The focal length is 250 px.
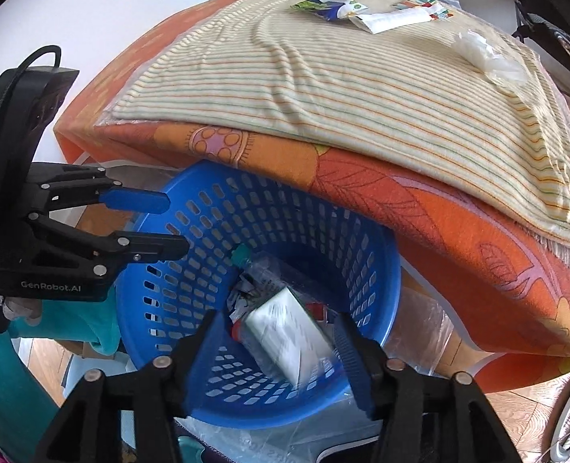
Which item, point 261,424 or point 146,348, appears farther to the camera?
point 146,348

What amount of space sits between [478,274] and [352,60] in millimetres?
191

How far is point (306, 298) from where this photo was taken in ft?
1.197

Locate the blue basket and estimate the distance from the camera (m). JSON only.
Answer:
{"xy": [370, 260], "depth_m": 0.211}

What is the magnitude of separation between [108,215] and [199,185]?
0.627m

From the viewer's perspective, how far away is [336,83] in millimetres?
165

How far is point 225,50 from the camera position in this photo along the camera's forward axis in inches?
8.89

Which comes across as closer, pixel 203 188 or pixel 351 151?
pixel 351 151

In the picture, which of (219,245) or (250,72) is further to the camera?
(219,245)

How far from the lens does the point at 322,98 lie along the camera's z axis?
0.529 feet

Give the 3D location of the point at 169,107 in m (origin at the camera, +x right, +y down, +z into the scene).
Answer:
(-0.112, -0.126, 0.205)

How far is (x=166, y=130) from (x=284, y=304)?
18.2 cm

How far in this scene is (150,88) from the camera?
23.9cm

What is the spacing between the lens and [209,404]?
0.491 feet

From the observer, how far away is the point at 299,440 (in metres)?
0.303

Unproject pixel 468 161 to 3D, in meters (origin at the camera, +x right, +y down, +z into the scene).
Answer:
(0.119, -0.047, 0.123)

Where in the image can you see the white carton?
[289, 339]

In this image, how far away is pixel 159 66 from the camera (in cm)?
25.6

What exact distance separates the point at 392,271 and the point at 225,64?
251 mm
